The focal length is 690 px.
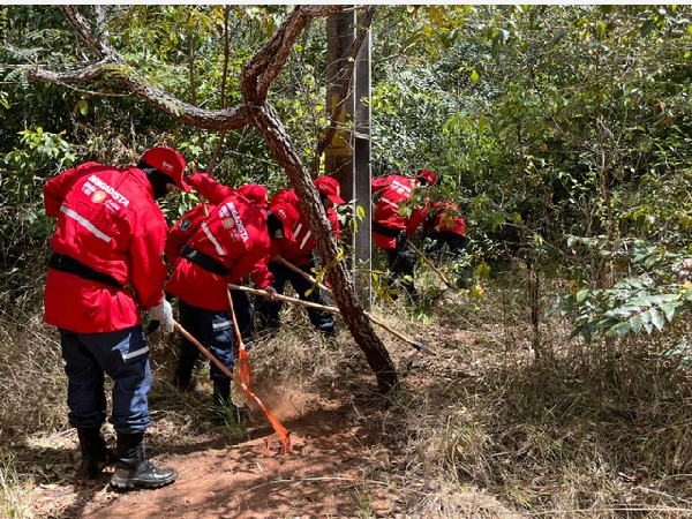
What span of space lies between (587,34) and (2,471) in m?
4.31

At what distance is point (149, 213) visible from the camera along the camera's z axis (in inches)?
150

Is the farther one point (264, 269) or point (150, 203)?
point (264, 269)

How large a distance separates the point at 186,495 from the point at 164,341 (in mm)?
1894

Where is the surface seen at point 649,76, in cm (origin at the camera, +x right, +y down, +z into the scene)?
(193, -116, 437)

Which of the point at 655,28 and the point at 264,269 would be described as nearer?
the point at 655,28

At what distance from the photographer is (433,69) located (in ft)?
32.8

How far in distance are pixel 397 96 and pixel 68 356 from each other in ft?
17.6

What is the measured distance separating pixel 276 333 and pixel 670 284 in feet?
10.6

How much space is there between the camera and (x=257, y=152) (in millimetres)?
6328

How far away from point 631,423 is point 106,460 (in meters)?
3.09

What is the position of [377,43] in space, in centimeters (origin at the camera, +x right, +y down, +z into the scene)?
(46, -311, 989)

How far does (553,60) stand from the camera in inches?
205

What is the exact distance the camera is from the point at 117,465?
394 cm

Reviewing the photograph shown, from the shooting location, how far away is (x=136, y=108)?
5.97 metres

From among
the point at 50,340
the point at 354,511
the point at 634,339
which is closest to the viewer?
the point at 354,511

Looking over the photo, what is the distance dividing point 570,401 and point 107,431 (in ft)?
9.83

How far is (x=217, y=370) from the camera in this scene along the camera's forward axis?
4.76 metres

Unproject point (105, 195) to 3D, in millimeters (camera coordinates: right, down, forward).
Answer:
(-1298, -345, 3711)

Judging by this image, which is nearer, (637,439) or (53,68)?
(637,439)

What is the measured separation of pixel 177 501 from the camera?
379 centimetres

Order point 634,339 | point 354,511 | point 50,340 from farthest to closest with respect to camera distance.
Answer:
point 50,340 > point 634,339 > point 354,511

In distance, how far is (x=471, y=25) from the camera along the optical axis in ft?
14.4
